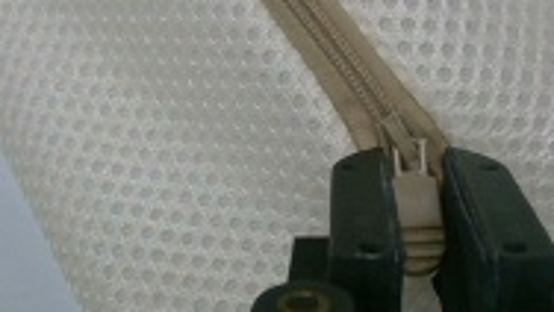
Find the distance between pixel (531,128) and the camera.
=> About 4.4 in
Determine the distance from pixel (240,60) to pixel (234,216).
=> About 1.2 in
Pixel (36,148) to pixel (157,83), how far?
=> About 1.2 in
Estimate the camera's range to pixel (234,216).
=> About 4.7 in
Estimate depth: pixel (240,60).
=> About 4.9 in
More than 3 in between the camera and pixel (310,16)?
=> Yes
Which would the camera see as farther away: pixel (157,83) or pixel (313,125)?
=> Pixel (157,83)
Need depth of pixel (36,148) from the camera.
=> About 5.7 in
